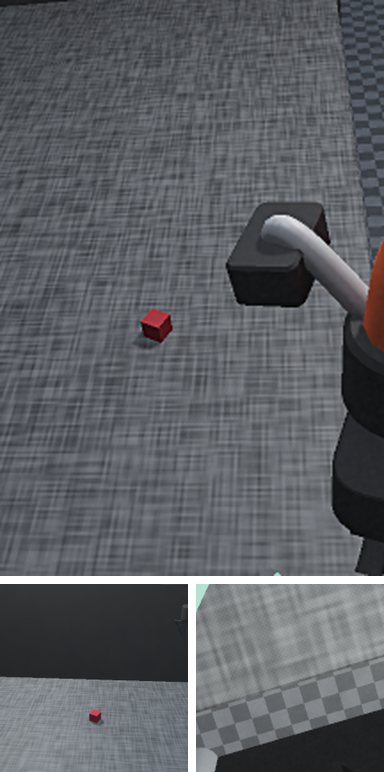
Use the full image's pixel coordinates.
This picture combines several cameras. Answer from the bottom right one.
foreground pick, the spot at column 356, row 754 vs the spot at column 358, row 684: The spot at column 356, row 754
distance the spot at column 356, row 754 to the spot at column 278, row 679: 25.7 inches
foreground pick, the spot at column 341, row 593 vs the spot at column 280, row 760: The spot at column 341, row 593
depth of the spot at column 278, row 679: 10.1 inches
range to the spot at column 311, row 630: 9.8 inches
